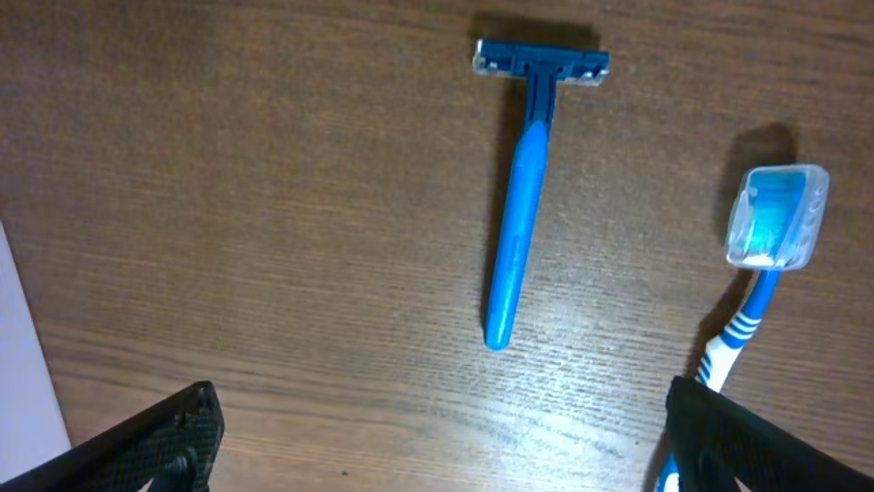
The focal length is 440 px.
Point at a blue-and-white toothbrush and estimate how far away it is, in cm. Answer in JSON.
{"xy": [779, 211], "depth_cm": 15.1}
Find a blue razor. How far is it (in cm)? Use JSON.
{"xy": [548, 66], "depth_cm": 14.0}
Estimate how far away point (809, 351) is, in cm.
18.8
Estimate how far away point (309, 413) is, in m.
0.207
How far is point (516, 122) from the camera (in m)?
0.158
